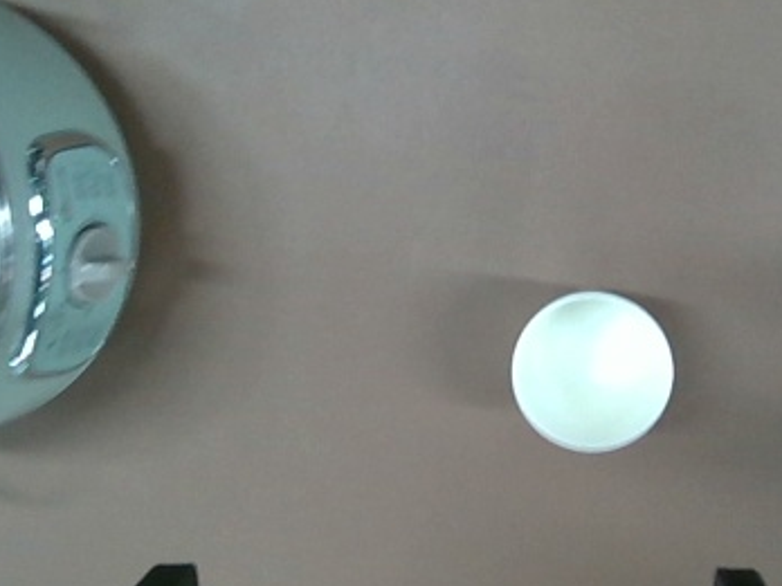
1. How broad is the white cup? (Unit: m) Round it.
0.08
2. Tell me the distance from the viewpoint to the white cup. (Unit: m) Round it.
0.43
